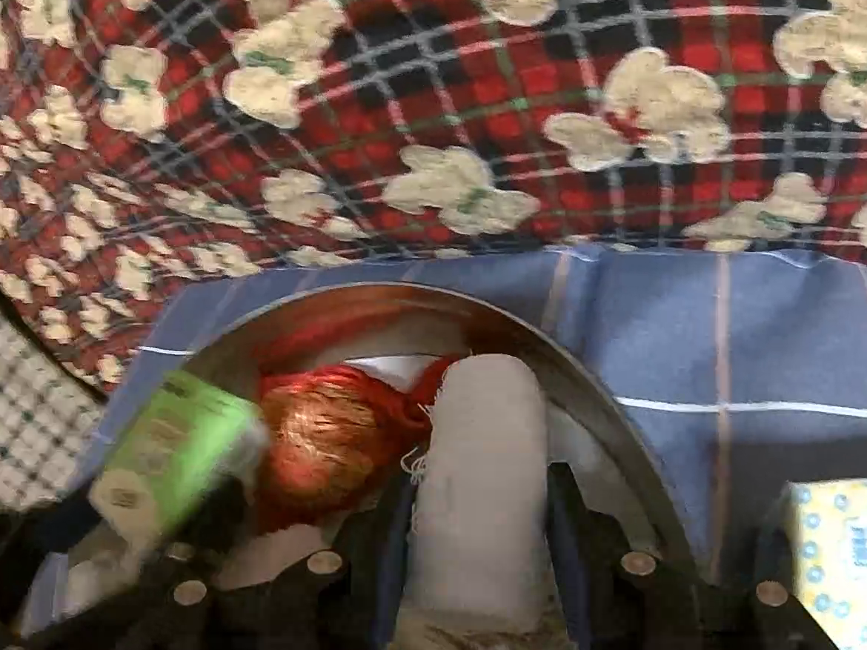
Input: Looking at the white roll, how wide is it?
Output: roughly 31 mm
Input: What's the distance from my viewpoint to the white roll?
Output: The camera is 106 mm from the white roll.
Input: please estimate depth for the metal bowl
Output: It's roughly 123 mm from the lens.
